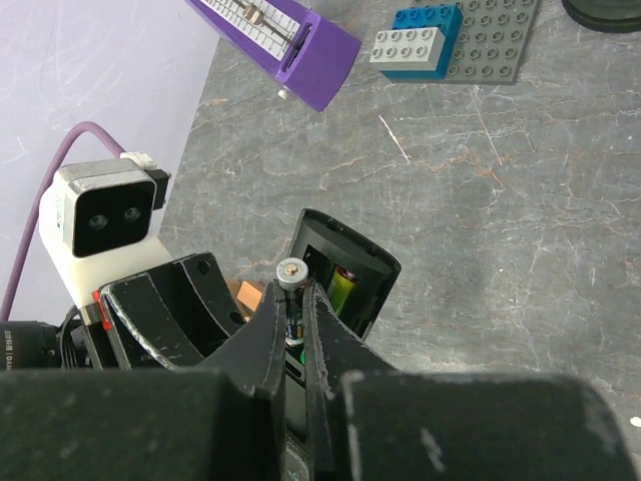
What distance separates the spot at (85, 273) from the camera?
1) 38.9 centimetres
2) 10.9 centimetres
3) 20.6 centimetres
3
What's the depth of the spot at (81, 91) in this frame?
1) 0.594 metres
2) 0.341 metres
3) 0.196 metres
1
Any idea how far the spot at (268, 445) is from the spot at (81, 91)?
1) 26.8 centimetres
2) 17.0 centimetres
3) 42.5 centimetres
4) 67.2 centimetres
4
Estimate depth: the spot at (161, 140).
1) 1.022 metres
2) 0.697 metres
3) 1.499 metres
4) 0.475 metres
2
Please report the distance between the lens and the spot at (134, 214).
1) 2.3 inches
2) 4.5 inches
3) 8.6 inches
3
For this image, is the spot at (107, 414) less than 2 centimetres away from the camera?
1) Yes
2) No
2
